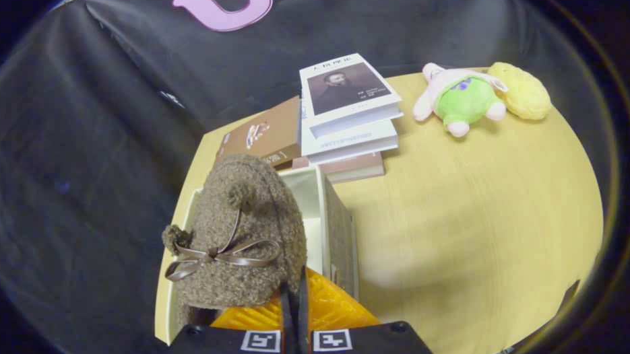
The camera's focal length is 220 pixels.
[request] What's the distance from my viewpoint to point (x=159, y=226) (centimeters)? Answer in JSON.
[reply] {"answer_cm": 60}
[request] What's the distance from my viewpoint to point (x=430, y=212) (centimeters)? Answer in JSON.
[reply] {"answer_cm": 33}
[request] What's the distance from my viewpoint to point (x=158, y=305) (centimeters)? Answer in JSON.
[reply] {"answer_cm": 39}
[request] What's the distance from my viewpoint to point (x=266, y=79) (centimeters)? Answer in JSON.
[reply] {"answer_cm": 74}
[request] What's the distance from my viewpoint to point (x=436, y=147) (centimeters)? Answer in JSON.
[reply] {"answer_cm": 38}
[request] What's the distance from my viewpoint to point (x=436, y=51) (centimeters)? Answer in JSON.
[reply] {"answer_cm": 56}
